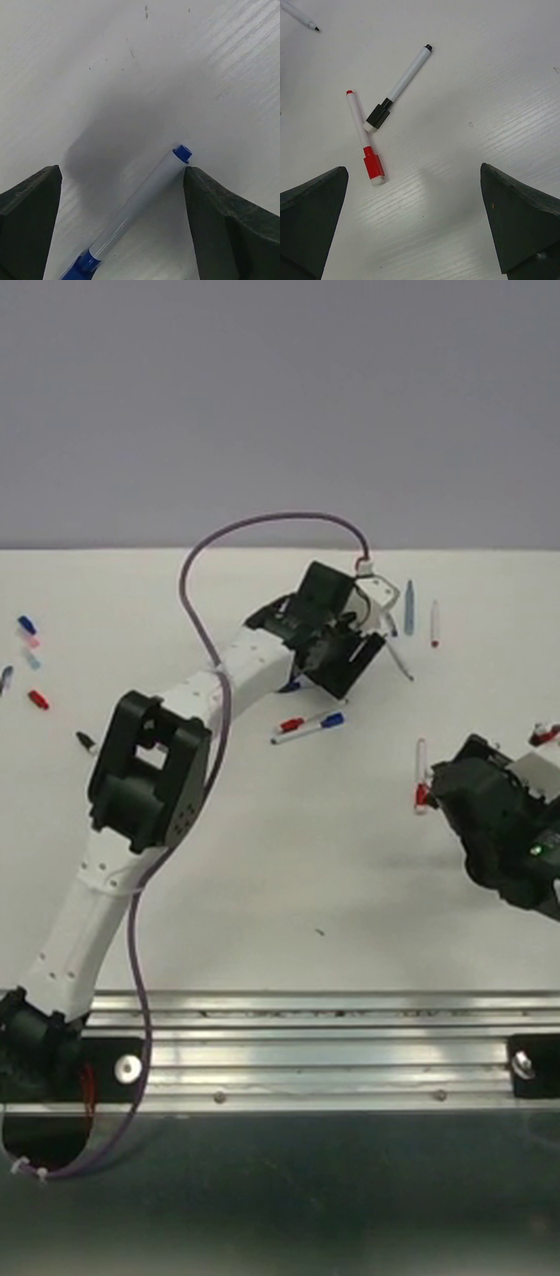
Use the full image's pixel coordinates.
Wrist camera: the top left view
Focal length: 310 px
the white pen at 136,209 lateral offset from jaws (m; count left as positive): -0.007
